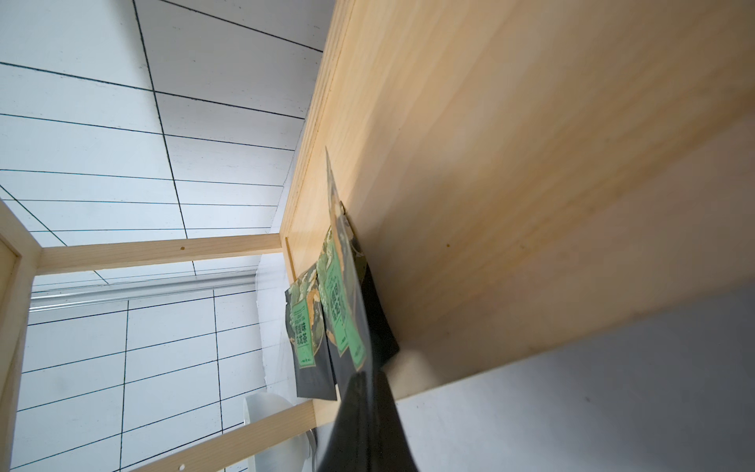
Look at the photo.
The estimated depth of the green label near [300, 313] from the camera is 9 in.
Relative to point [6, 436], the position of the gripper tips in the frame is higher.
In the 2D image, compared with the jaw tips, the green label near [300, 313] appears higher.
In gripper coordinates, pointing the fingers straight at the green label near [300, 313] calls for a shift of 2 in left and 3 in down.
